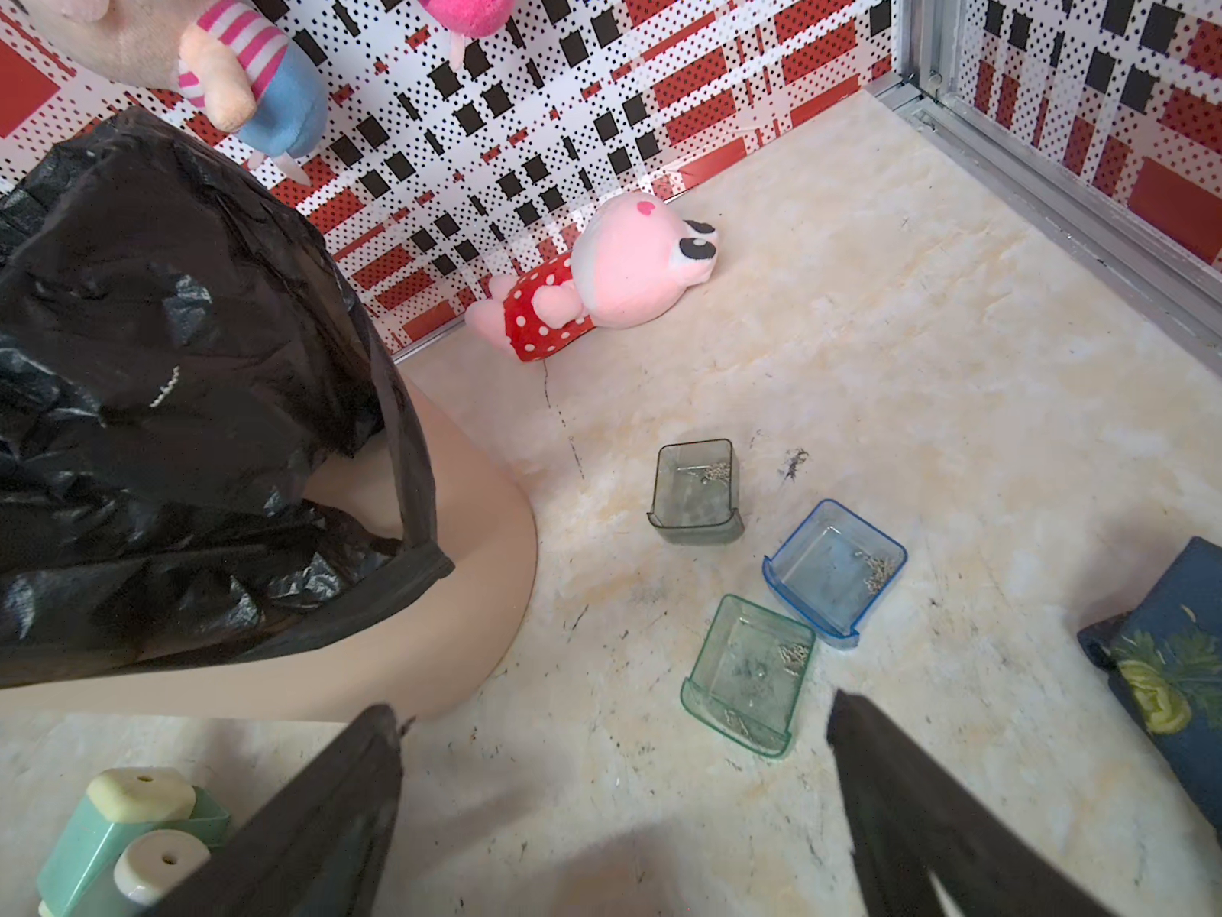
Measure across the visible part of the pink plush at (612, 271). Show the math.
Physical size ≈ 17.8 cm
Endpoints: (500, 348), (688, 220)
Size in pixels = √((688 - 500)² + (348 - 220)²) = 227 px
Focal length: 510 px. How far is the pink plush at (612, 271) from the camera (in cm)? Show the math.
Depth = focal length · physical size / size in pixels = 510 · 17.8 / 227 = 40.0 cm
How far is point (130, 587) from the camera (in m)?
0.168
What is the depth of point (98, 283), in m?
0.149
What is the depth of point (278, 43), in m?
0.332
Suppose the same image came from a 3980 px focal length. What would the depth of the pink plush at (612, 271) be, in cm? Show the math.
Depth = focal length · physical size / size in pixels = 3980 · 17.8 / 227 = 312.1 cm
